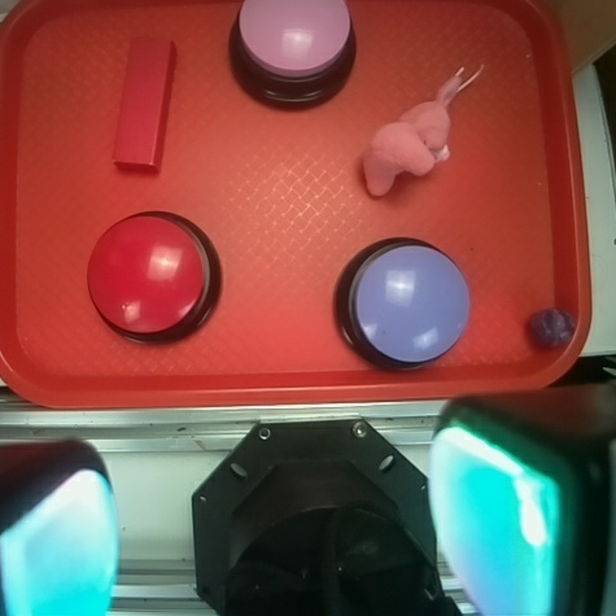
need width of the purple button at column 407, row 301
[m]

I'd put it at 0.074 m.

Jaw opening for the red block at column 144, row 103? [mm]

Around 32 mm, I'd say.

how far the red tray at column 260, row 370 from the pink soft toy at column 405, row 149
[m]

roughly 0.163 m

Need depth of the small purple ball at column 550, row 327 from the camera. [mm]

That's 275 mm.

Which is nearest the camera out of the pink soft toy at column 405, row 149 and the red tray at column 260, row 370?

the pink soft toy

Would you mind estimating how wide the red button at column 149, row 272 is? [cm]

Around 8.0 cm across.

